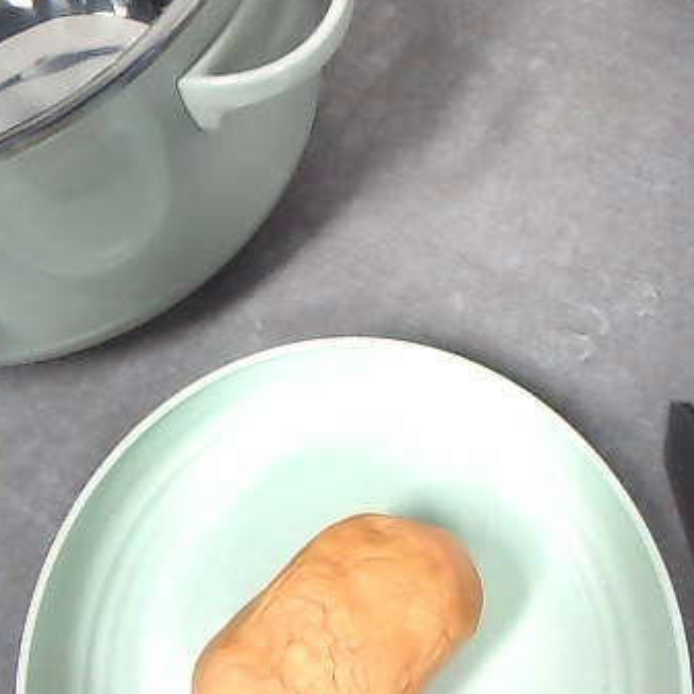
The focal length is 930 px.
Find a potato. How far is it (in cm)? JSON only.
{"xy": [343, 620], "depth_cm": 25.5}
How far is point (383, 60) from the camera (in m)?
0.42
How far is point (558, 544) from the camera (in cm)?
30.5
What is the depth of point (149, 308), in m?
0.34
